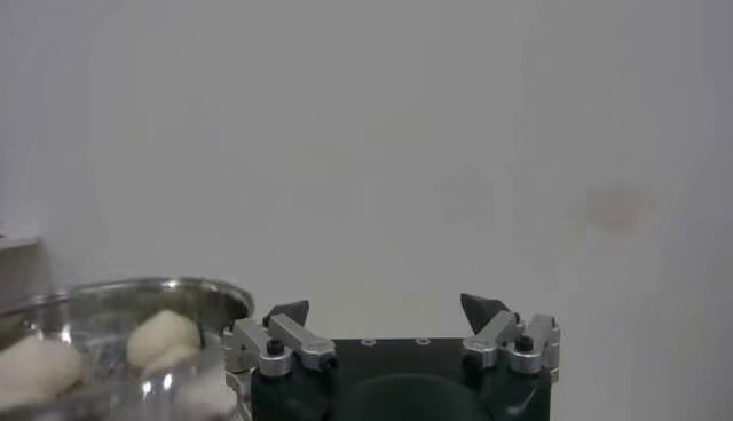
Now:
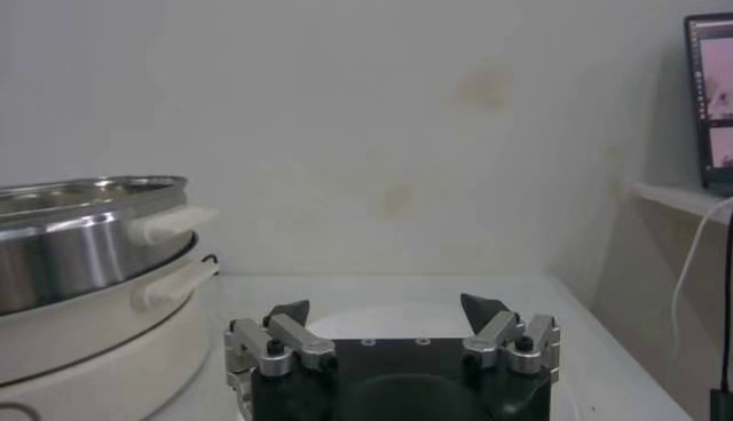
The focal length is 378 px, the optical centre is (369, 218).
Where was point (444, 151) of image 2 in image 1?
[553, 271]
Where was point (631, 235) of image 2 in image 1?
out of view
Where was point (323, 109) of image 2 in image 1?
[411, 210]
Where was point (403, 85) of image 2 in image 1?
[507, 191]
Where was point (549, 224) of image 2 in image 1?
[694, 379]
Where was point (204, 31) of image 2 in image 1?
[296, 122]
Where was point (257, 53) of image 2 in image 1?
[346, 146]
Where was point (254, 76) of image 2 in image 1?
[341, 169]
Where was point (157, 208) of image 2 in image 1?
[213, 359]
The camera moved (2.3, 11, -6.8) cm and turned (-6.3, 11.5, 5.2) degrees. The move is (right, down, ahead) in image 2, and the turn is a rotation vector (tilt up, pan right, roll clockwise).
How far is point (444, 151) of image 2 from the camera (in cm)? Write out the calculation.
In image 1: (553, 271)
Lens distortion: small
With the camera's turn undone = (553, 271) rotated by (6.3, -11.5, -5.2) degrees = (467, 214)
Shift in y = 214 - 151 = 63 px
Pixels from centre = 214 - 218 = -4 px
Depth = (focal length * move down - pixels from centre * move ahead) / shift = (378 * 11 - (-4) * (-6.8)) / 63 = (4158 - 27.2) / 63 = 4130.8 / 63 = 65.6 cm
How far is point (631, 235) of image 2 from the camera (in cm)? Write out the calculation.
In image 1: out of view, so can't triangulate
Depth ≈ 67.3 cm
